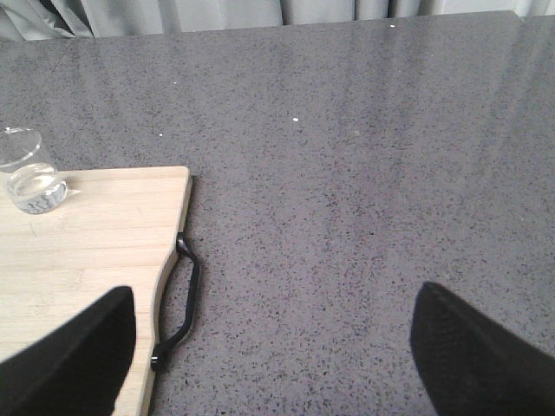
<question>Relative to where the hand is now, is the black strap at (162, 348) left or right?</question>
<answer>Left.</answer>
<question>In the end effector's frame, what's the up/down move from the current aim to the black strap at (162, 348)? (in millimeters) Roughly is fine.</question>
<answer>Down by 126 mm.</answer>
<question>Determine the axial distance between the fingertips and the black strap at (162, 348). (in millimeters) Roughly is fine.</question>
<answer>138 mm.</answer>
